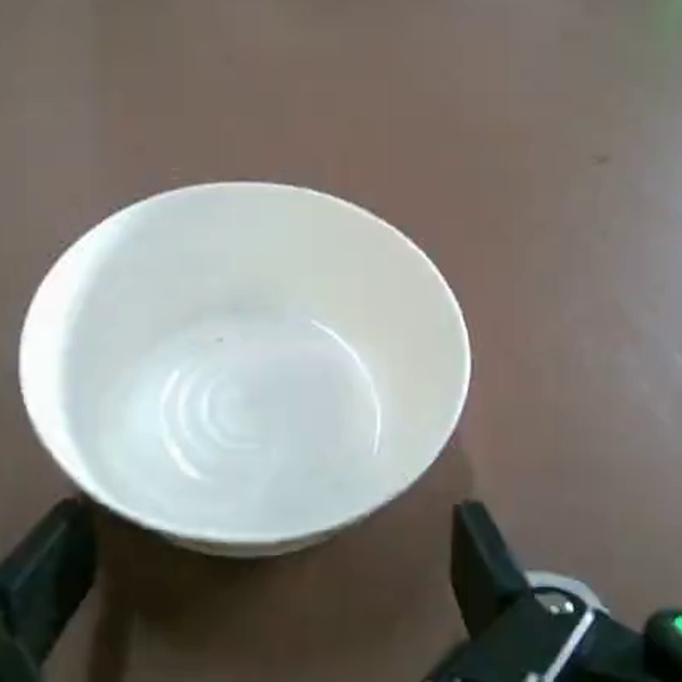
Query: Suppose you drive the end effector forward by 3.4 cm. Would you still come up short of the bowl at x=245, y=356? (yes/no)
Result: yes
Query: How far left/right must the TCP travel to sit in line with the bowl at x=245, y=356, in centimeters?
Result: left 1.3
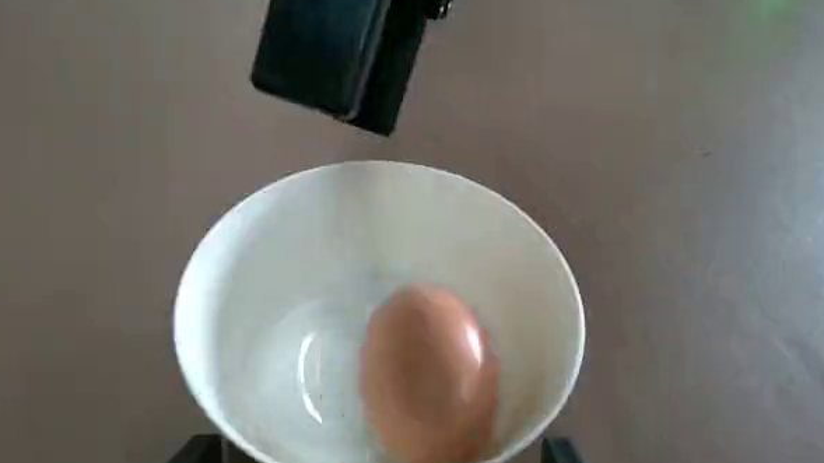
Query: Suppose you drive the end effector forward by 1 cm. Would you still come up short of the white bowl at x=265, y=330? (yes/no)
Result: yes
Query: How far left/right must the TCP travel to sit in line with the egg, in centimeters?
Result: right 1.2
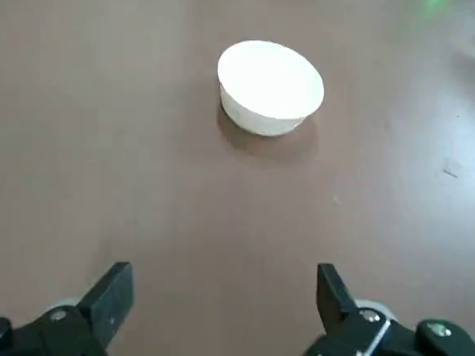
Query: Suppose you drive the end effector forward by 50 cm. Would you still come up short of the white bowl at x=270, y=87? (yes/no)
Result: no
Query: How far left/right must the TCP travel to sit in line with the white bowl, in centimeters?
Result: right 3.6
